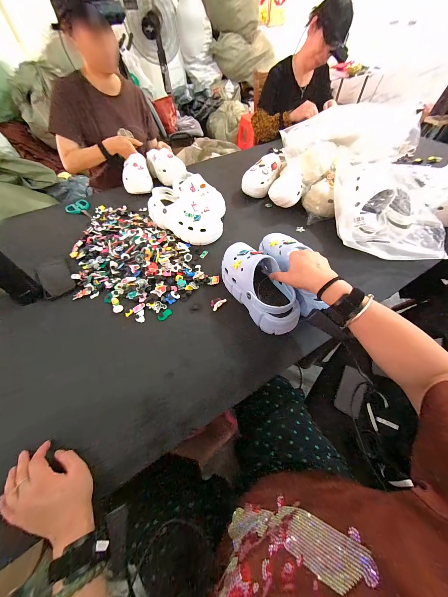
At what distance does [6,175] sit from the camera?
164.5 centimetres

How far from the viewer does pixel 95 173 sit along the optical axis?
100.1 centimetres

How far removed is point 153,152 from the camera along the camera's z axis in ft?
2.746

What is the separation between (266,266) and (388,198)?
387 millimetres

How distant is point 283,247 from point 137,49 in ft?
8.708

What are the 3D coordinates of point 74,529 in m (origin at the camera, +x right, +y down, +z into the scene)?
(-0.209, 0.323, 0.291)

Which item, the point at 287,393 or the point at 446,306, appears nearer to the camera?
the point at 287,393

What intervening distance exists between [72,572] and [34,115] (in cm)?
256.8

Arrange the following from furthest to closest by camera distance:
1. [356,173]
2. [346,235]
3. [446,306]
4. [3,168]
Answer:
[3,168] > [446,306] > [356,173] > [346,235]

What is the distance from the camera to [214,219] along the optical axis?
642 mm

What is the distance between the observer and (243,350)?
20.98 inches

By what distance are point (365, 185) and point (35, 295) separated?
0.966 meters

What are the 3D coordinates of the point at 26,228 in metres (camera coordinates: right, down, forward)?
(-0.767, -0.273, 0.807)

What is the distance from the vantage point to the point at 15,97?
5.065 ft

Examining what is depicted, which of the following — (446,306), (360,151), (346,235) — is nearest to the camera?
(346,235)

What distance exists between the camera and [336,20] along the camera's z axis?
888mm

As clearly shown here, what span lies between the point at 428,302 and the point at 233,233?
1.183 m

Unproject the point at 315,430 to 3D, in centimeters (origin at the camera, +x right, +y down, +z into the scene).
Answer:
(23.1, 33.4, 52.6)

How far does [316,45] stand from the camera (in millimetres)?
974

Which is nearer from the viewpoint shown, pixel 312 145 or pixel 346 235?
pixel 346 235

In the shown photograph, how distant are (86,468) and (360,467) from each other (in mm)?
642

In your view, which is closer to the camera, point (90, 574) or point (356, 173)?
point (90, 574)

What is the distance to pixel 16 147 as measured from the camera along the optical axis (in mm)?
1731
